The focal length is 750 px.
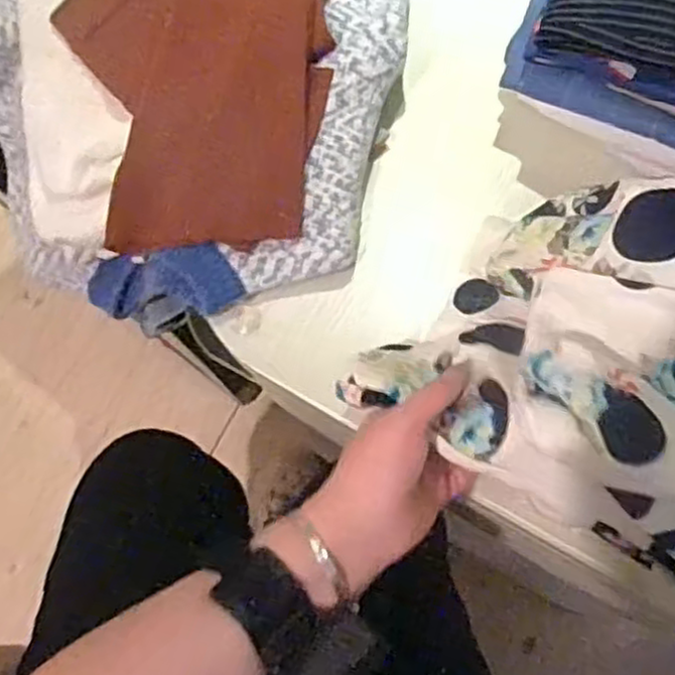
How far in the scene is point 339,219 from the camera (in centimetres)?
58.1

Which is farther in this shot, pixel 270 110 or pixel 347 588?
pixel 270 110

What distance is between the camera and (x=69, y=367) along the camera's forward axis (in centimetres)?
120.9

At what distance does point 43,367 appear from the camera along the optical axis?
1.207 meters

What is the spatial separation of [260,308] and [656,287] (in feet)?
0.990

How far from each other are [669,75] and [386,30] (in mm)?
217

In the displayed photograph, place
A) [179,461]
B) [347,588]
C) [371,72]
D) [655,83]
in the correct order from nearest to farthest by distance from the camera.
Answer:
[347,588] < [655,83] < [371,72] < [179,461]

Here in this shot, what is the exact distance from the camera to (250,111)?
23.20 inches

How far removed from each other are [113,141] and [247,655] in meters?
0.396

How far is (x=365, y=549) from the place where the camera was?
0.422 metres

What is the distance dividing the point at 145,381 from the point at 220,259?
2.109 feet

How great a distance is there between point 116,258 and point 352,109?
23.5 cm

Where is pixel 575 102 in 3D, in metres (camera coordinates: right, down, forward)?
(0.182, -0.179, 0.548)

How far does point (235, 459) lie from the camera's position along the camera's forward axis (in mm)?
1141

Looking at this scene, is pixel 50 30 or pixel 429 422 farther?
pixel 50 30

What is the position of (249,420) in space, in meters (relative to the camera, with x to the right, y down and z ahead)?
(-0.125, 0.122, 1.138)

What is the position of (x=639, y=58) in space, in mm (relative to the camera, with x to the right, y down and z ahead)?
(211, -194, 496)

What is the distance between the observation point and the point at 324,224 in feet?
1.904

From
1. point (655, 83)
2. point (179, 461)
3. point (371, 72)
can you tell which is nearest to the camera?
point (655, 83)

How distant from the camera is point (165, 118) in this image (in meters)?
0.592

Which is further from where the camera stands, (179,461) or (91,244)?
(179,461)

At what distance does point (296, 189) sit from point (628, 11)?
0.271 meters

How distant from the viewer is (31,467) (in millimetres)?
1169
